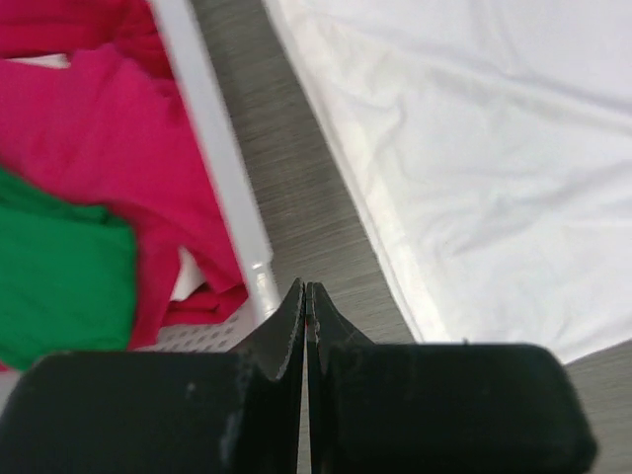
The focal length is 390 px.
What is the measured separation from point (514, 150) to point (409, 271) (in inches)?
4.43

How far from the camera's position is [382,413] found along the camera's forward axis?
3.1cm

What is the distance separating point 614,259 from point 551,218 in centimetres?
5.2

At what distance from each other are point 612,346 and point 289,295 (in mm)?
279

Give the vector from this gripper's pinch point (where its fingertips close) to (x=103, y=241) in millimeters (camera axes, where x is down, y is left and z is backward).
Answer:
(-17, 118, -68)

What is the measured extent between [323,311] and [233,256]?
148 millimetres

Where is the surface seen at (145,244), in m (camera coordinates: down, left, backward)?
(0.003, 0.105, -0.236)

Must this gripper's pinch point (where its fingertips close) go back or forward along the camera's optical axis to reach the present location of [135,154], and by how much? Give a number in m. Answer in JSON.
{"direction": "forward", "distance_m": 0.062}

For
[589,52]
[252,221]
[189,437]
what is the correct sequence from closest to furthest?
[189,437] < [252,221] < [589,52]

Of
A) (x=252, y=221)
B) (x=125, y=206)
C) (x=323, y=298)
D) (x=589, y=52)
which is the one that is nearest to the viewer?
(x=323, y=298)

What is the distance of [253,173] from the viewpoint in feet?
0.994

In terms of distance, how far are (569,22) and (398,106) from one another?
12.1cm

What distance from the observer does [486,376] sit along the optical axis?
0.108ft

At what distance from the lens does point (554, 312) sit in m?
0.280

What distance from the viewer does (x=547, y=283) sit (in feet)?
0.913

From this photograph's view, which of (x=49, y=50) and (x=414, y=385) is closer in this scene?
(x=414, y=385)

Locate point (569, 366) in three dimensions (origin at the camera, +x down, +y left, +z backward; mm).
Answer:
(95, -188, -286)

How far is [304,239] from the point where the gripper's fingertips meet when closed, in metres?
0.155

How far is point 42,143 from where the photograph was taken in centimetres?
22.2

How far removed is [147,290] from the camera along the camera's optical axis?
0.253m

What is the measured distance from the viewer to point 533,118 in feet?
0.867

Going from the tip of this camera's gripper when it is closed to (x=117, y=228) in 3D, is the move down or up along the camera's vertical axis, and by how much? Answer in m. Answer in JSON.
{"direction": "up", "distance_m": 0.024}

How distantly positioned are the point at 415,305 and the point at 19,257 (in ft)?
0.851

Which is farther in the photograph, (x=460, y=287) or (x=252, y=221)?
(x=460, y=287)

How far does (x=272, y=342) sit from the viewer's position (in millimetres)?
85

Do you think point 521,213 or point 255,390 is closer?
point 255,390

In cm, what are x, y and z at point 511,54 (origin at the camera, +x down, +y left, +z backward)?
(-12.5, -13.2, -26.1)
